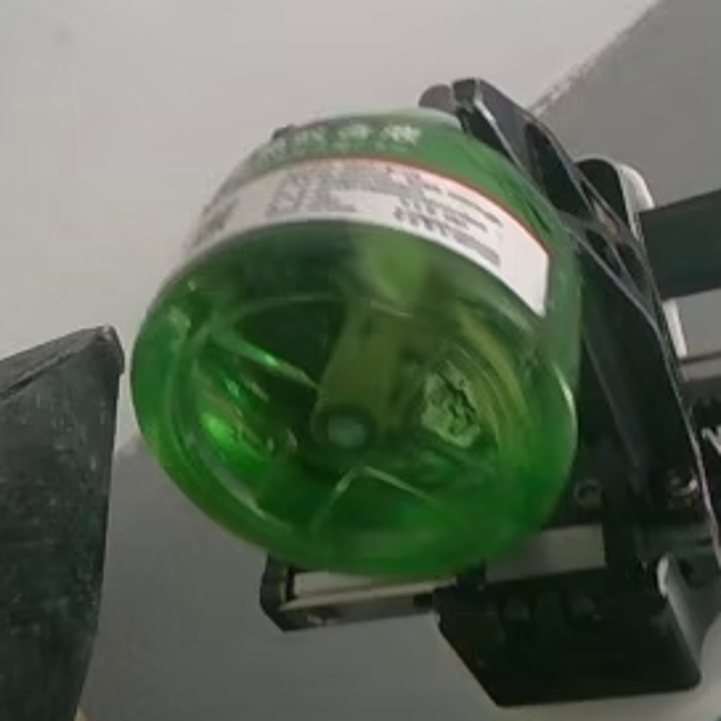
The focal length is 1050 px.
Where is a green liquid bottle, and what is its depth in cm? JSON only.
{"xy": [356, 359], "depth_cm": 10.0}
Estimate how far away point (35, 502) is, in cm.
8.0
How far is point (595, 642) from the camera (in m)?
0.164
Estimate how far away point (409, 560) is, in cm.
10.7
